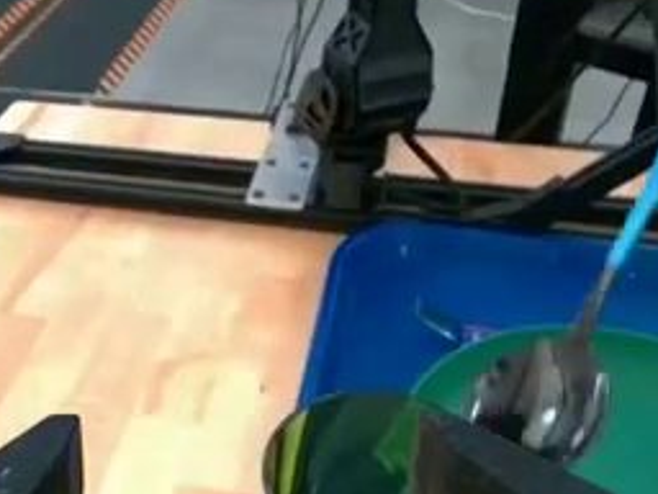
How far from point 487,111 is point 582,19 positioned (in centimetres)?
169.1

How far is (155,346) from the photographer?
0.598 m

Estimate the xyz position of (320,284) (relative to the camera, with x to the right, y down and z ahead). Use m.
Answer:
(-0.010, 0.030, 0.666)

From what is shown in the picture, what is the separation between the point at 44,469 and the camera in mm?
80

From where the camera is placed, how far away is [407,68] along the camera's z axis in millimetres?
649

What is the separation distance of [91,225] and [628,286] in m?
0.437

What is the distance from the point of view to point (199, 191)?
0.735m

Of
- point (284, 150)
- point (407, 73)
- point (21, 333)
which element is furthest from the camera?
point (284, 150)

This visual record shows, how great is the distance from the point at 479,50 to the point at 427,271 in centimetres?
240.3

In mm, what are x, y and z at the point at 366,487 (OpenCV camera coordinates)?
(16, 108, 376)

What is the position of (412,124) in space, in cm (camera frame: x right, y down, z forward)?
(6.2, -9.5, 68.8)

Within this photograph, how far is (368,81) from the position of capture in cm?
63.9

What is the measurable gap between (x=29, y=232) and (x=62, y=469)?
657 millimetres

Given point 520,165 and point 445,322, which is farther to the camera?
point 520,165

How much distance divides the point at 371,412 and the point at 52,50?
9.550ft

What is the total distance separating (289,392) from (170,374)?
84 mm

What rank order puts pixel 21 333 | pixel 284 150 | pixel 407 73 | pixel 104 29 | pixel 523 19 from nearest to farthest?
1. pixel 21 333
2. pixel 407 73
3. pixel 284 150
4. pixel 523 19
5. pixel 104 29

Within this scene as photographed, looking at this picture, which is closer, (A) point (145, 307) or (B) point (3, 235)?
(A) point (145, 307)

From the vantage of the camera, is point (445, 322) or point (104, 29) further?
point (104, 29)

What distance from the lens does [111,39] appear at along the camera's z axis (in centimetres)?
303.5

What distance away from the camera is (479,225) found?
70.3 cm

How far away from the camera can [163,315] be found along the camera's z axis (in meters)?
0.625

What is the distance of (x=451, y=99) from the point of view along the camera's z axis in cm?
268.0
